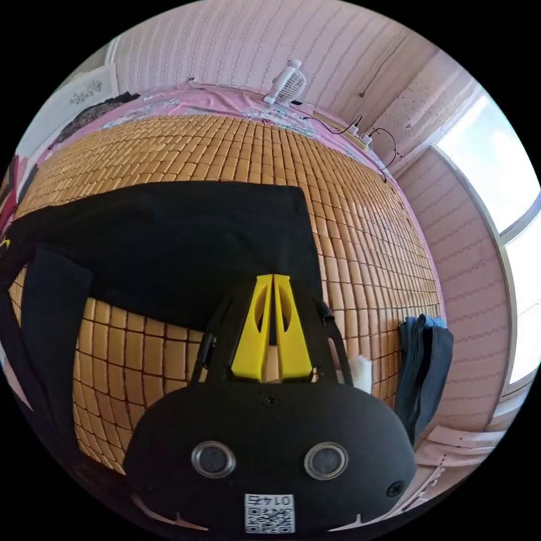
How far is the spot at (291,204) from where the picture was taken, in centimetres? In this image, the depth of the spot at (291,204) is roughly 25.5 centimetres.
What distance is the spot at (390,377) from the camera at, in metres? The camera is separated from the spot at (390,377) by 0.201 metres.
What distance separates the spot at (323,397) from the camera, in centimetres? From the lens, the spot at (323,397) is about 4.4 centimetres away.
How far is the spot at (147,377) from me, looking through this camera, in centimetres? The distance between the lens and the spot at (147,377) is 11.5 centimetres.
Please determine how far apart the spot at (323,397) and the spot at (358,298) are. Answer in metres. The 3D distance between the spot at (323,397) and the spot at (358,298) comes to 0.225 metres.
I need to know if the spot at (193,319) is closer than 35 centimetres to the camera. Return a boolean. true
